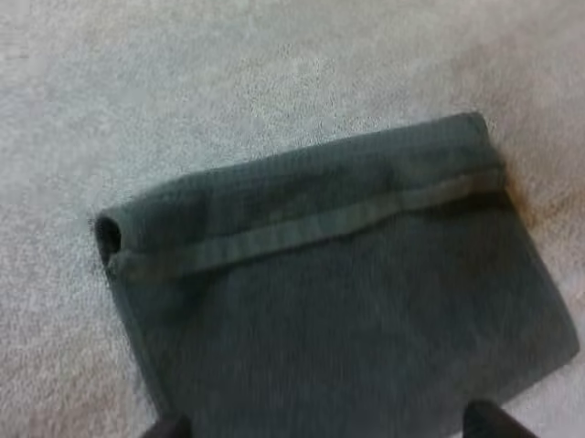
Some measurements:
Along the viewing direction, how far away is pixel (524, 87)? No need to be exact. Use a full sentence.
Pixel (524, 87) sits 0.46 meters from the camera.
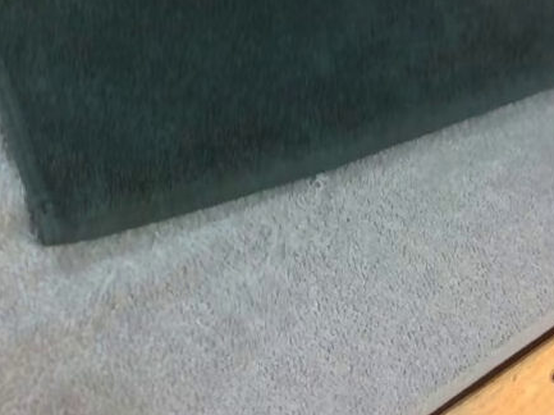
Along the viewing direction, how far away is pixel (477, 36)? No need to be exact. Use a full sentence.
Pixel (477, 36) sits 0.40 meters from the camera.
